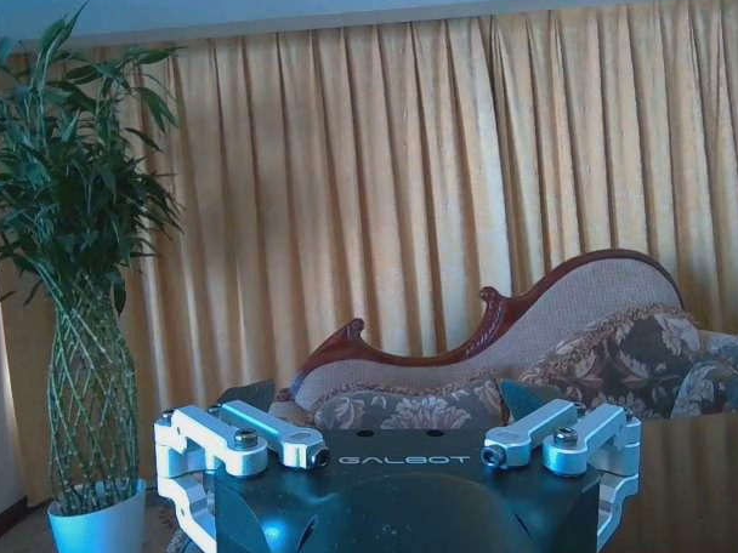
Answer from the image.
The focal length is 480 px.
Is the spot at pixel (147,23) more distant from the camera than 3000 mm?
no
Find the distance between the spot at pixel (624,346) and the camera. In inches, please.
I'd estimate 66.7 in.
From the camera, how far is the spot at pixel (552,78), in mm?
It's 2523 mm away.
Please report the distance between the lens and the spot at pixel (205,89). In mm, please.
I'd estimate 2432 mm.
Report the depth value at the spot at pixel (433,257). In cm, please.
The spot at pixel (433,257) sits about 249.2 cm away.
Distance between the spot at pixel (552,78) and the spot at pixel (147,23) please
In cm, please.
About 200.5 cm, straight-line.
